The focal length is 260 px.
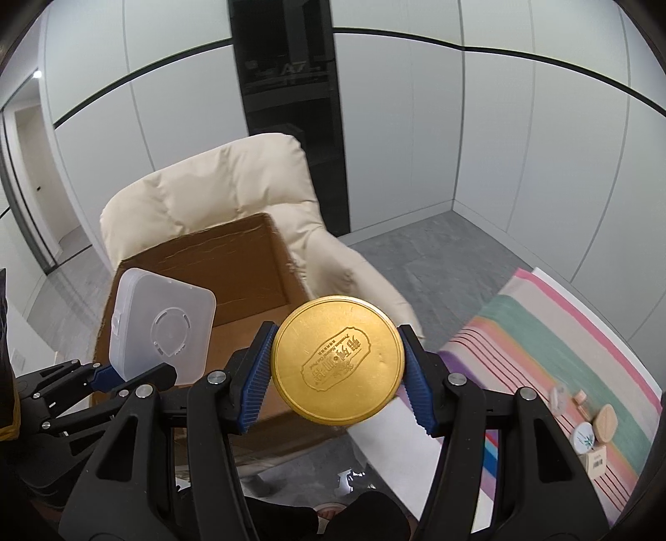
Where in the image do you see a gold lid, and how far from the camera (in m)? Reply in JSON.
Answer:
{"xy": [337, 360], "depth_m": 0.097}

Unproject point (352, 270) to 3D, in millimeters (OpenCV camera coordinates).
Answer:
(32, 13, 426)

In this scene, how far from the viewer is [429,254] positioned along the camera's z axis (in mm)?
1239

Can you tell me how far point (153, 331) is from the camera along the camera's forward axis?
0.435ft

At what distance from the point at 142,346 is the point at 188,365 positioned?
0.042m

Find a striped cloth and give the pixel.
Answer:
(562, 345)

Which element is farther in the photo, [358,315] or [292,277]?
[292,277]

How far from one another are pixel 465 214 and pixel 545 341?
127.7 centimetres

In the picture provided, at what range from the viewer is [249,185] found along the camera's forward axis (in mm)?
533

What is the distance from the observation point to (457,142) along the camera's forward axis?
1235mm

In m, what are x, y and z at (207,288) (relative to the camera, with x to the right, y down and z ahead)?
(-0.233, 0.047, 0.430)

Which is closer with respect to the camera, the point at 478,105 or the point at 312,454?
the point at 312,454

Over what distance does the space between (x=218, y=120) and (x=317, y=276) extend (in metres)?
0.683

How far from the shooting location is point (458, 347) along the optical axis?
0.369 metres

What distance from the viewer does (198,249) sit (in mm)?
379

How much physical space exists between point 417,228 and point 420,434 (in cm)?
127.2

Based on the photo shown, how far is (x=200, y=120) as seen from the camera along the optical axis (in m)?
0.706

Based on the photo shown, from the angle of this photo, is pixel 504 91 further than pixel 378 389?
Yes

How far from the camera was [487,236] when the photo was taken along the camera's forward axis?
1.303 m
